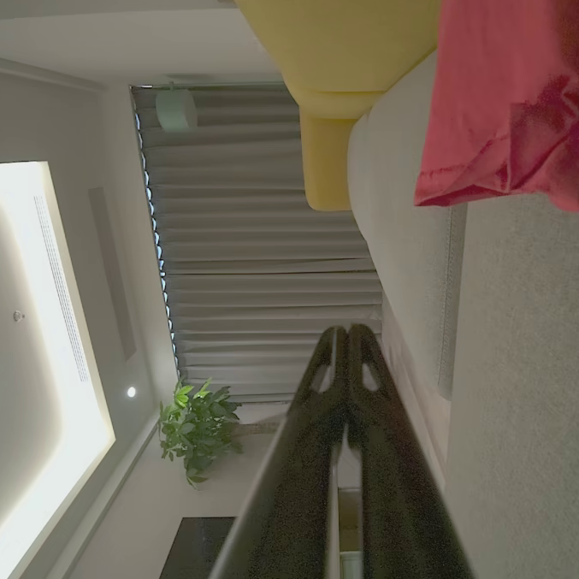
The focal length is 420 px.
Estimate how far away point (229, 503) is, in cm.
312.4
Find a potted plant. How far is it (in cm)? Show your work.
Location: (200, 415)
Opposite edges: (173, 394), (223, 455)
Size in the image = sqrt((223 - 173)^2 + (455 - 394)^2) = 79 px
True size: about 67.2 cm
Depth = focal length * true size / size in the image = 420 * 67.2 / 79 = 357.3 cm
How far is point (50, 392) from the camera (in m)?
2.700
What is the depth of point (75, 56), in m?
2.207
